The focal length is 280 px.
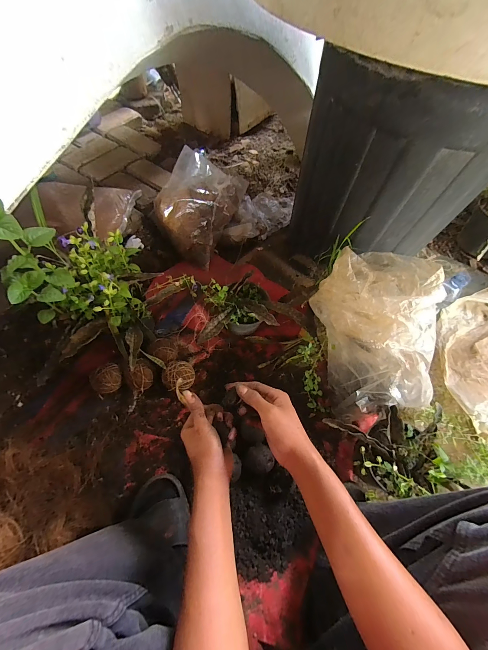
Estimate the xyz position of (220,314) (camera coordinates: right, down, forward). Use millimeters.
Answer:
(-55, -24, 654)

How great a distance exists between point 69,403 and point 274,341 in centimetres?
52.8

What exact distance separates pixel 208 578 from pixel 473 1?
66.1 centimetres

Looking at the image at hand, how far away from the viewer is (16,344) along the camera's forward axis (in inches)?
28.61

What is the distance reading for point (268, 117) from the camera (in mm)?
1348

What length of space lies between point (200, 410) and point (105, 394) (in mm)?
366

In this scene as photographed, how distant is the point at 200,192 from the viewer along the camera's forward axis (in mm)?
801

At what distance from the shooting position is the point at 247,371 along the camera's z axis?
2.358 feet

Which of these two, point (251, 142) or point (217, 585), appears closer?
point (217, 585)

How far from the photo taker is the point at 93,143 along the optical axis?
3.484 feet

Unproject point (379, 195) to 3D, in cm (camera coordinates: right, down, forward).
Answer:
(27.7, -26.5, 56.5)

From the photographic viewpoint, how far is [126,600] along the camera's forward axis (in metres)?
0.313

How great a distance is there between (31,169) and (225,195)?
512mm

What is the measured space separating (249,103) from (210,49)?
23.7 cm

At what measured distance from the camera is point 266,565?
0.527 meters

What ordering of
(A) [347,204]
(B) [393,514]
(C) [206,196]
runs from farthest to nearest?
(C) [206,196], (A) [347,204], (B) [393,514]

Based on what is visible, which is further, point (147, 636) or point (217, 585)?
point (217, 585)

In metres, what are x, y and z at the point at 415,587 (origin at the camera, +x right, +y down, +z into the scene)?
(0.170, 0.259, 0.272)

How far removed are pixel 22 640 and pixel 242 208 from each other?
3.293 feet

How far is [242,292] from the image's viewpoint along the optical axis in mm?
732

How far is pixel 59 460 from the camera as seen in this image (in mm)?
571

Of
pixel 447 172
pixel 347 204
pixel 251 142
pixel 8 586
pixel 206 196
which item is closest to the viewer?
pixel 8 586

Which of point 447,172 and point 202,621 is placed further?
point 447,172
